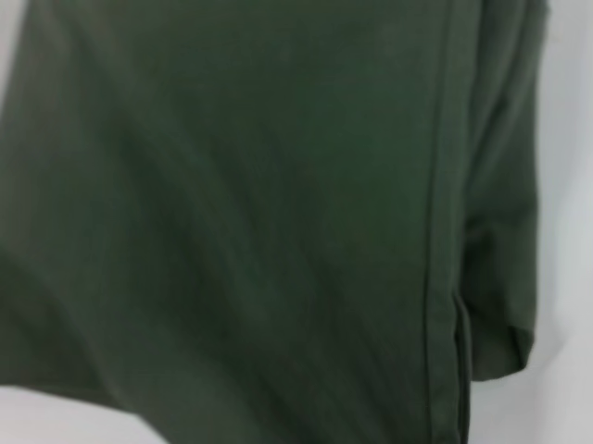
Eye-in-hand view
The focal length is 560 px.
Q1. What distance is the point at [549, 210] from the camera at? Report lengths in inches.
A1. 9.1 in.

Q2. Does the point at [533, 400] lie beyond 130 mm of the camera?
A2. Yes.

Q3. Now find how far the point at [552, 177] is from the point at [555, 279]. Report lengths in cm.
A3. 4.2 cm.

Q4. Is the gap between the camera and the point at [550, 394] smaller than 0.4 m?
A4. Yes.

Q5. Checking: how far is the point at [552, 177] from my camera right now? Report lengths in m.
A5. 0.233 m.

